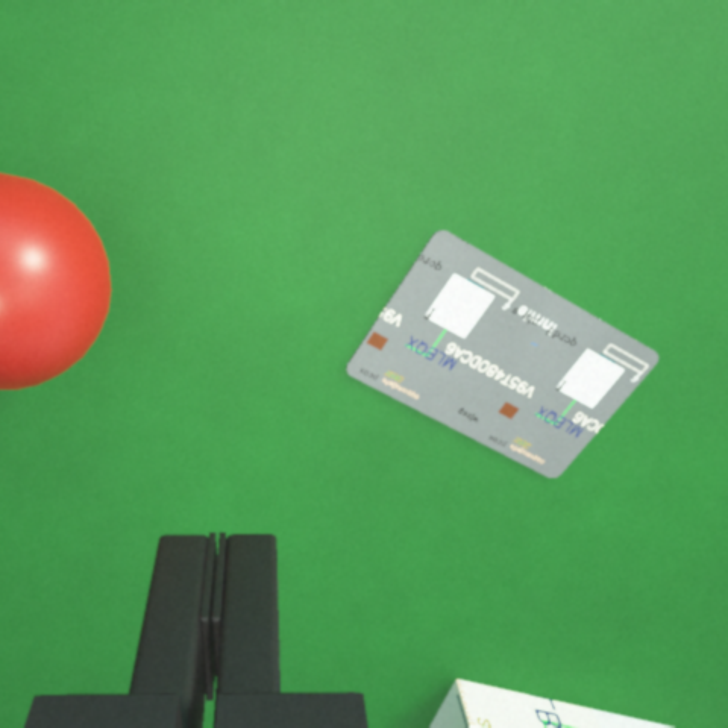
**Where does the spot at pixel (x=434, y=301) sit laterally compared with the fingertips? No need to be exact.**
Right by 6 cm

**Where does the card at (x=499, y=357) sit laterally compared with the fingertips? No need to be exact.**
Right by 8 cm

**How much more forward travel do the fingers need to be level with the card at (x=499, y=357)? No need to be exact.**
Roughly 10 cm

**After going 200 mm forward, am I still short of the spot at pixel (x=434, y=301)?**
No

